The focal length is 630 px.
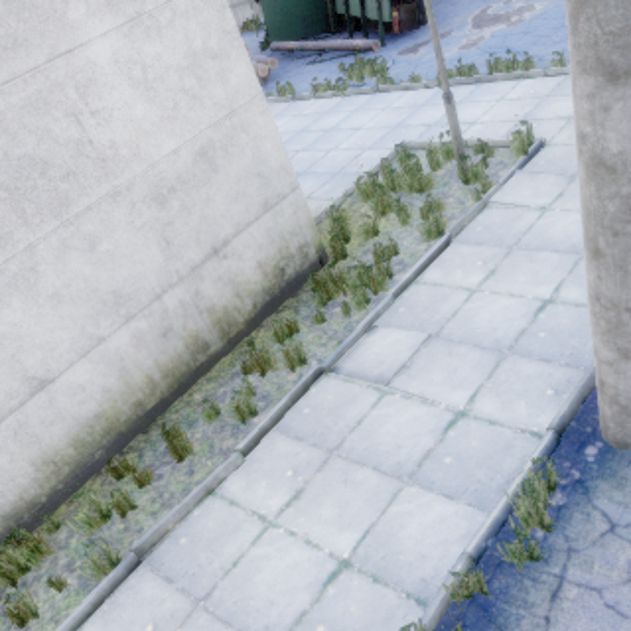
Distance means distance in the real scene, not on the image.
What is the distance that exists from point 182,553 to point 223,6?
6.43 m

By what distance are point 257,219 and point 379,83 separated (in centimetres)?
897

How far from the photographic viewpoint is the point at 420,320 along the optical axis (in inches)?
315

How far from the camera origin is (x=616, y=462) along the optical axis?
5.22 meters

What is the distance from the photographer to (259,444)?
7.16m

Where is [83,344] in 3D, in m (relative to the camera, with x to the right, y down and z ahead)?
(-2.65, 0.39, 7.55)

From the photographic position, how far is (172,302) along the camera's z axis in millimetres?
8301

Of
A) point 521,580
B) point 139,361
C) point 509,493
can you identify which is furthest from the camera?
point 139,361

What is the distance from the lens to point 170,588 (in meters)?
5.88

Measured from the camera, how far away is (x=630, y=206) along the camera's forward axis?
409 cm

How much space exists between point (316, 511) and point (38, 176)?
4.49m

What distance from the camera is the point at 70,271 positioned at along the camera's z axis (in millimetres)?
7361

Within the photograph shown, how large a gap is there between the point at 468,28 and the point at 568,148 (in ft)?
31.4

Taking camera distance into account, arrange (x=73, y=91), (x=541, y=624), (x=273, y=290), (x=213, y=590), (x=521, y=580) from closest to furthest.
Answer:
(x=541, y=624), (x=521, y=580), (x=213, y=590), (x=73, y=91), (x=273, y=290)

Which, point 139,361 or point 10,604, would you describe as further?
point 139,361

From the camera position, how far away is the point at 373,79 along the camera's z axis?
17.7 meters

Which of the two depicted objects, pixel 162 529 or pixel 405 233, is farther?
pixel 405 233

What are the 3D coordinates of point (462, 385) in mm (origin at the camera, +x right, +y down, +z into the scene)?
(1613, 791, 6723)

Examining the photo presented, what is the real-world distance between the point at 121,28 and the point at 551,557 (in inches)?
272

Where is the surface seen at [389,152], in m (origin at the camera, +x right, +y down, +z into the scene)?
(1.48, -3.03, 12.64)

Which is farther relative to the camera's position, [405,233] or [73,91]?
[405,233]

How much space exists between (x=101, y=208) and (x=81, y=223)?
0.30 metres

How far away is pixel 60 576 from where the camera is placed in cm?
656
